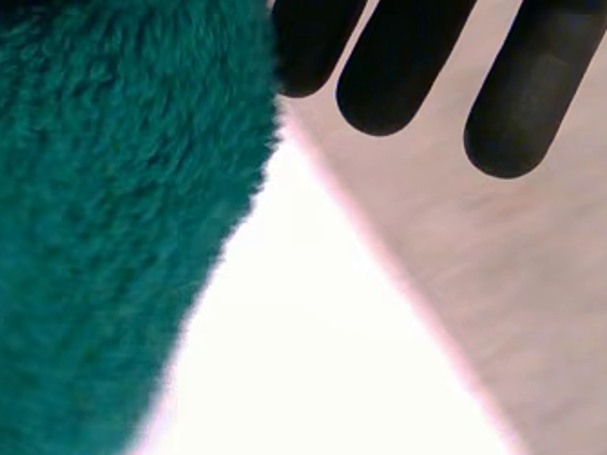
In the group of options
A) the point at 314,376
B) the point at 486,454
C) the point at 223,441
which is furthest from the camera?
the point at 486,454

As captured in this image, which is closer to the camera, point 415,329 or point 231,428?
point 231,428

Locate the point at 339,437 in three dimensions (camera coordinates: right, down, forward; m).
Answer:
(0.023, 0.132, 0.469)

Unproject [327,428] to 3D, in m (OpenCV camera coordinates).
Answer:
(0.015, 0.125, 0.464)

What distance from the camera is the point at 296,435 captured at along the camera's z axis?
43.9 cm

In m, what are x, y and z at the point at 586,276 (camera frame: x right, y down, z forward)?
(0.229, 0.039, 0.589)

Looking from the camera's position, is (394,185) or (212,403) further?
(394,185)

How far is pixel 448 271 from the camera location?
636mm

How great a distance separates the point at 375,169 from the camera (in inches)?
25.10

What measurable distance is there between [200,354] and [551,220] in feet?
1.06

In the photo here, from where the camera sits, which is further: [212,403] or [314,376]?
[314,376]

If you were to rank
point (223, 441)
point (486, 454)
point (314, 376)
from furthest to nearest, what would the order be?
1. point (486, 454)
2. point (314, 376)
3. point (223, 441)

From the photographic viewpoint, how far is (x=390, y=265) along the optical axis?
65.7 cm

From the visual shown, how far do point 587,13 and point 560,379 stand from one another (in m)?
0.55

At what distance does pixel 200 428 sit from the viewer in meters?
0.38

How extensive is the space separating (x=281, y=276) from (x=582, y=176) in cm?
25.3

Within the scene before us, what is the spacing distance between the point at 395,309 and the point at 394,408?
11.3 cm

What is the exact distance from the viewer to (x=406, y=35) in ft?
0.46

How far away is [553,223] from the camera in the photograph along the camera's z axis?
58.7cm

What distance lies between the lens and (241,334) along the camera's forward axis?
0.45 m

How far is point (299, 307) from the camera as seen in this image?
1.692ft

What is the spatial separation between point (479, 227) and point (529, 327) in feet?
0.31

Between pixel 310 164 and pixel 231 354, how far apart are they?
266 millimetres
